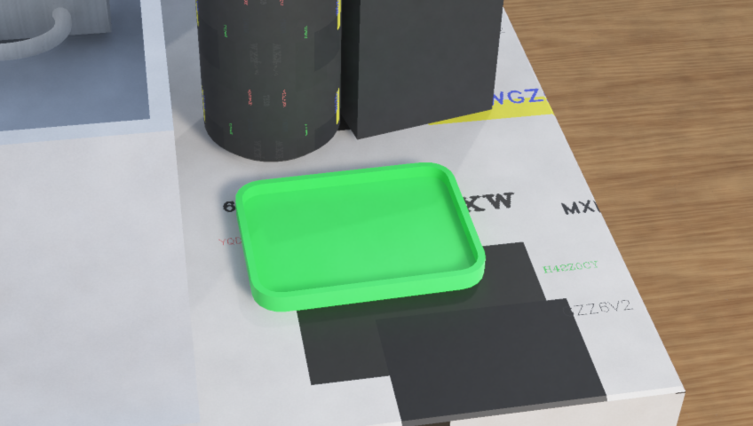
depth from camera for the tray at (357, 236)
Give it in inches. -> Approximately 27.9 inches.
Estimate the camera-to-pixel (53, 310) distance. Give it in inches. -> Approximately 21.7 inches.
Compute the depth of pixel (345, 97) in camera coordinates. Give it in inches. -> Approximately 30.6 inches.
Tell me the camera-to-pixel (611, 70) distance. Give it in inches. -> Approximately 93.3 inches.
